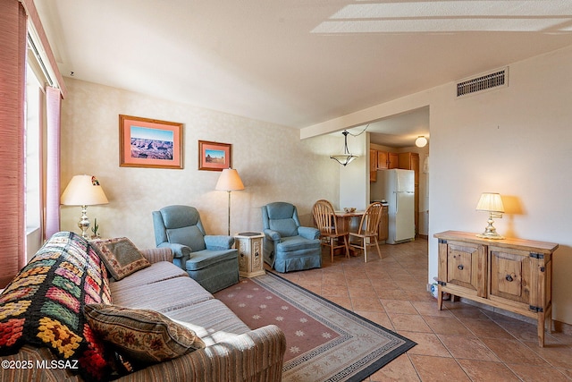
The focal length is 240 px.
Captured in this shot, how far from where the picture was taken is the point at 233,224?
396 cm

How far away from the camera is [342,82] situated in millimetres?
2684

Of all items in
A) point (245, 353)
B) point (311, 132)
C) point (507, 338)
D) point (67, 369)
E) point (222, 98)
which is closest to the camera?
point (67, 369)

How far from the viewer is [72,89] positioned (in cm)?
272

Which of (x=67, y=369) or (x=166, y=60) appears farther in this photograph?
(x=166, y=60)

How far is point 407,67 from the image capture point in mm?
2346

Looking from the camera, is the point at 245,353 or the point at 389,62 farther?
the point at 389,62

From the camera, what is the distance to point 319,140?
16.9 ft

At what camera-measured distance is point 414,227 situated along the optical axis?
5.79m

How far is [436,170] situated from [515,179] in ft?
2.23

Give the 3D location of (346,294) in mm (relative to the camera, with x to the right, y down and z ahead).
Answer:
(684, 1176, 2777)

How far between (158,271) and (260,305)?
104 centimetres

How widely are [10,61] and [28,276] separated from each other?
1.06m

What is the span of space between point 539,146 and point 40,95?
456 centimetres

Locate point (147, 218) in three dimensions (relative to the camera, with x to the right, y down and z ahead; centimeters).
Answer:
(-180, 36, 318)

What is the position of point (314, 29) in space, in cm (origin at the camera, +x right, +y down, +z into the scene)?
(21, -120, 181)

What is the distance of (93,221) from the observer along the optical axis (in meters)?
2.83

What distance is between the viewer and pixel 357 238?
491 centimetres

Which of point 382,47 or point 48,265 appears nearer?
point 48,265

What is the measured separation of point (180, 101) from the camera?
3.37m

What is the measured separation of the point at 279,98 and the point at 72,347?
3028 millimetres

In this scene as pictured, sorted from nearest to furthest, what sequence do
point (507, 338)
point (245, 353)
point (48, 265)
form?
point (245, 353)
point (48, 265)
point (507, 338)

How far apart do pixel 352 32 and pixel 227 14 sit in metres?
0.92
